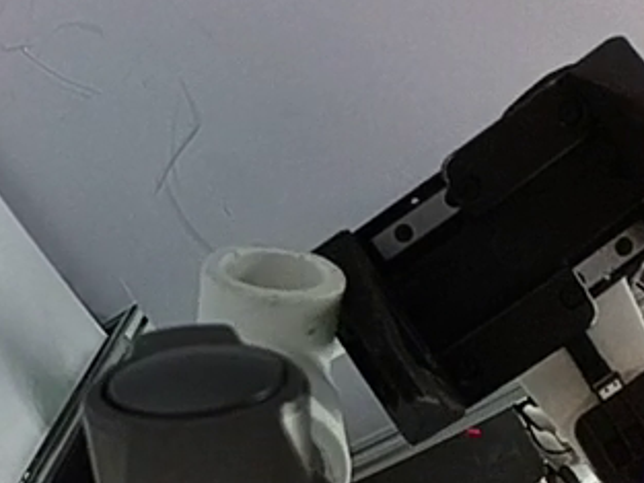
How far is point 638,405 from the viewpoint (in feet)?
0.661

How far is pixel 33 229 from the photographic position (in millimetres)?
727

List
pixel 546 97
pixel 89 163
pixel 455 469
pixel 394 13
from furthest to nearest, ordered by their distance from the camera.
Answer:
pixel 455 469 > pixel 89 163 > pixel 394 13 > pixel 546 97

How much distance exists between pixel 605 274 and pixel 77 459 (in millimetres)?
494

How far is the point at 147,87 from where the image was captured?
682 mm

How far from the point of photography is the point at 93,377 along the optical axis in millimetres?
677

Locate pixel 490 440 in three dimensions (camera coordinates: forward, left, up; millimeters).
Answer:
(1459, -373, -430)

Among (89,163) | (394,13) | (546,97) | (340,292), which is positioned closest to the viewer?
(340,292)

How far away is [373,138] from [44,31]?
0.355 meters

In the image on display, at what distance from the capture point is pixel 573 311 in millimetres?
205

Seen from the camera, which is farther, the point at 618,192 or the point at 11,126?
the point at 11,126

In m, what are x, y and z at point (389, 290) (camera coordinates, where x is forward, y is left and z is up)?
(0.221, -0.022, -0.016)

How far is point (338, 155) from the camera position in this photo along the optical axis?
70.5 cm

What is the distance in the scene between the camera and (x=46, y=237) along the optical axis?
73.1cm

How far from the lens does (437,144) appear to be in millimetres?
696

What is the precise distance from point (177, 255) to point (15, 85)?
0.837 feet

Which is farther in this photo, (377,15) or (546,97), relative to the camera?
(377,15)

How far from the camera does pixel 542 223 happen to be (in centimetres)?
21.5

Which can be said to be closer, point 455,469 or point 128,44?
point 128,44

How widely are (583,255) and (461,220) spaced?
0.041 meters

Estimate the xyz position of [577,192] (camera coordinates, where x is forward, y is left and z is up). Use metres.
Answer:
(0.213, -0.081, 0.015)

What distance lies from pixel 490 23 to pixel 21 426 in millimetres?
570

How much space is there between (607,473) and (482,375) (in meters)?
0.052
